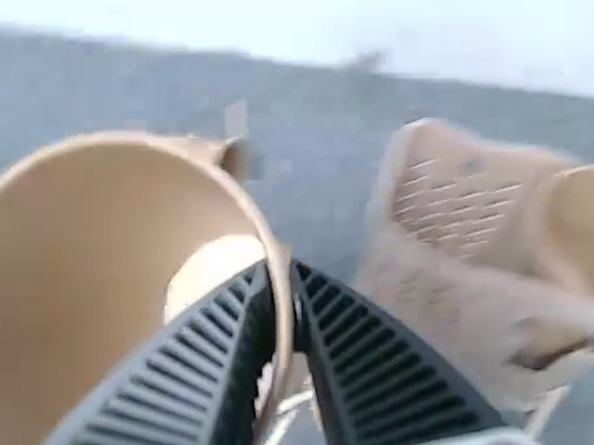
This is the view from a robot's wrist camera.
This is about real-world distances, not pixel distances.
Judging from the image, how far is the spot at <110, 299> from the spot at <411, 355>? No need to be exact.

11 centimeters.

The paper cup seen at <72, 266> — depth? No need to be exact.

17 centimeters.

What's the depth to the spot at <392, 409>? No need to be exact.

9 centimeters.

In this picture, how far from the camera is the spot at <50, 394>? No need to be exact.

16 centimeters.

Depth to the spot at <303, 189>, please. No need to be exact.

46 centimeters.

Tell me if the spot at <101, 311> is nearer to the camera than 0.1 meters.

No.

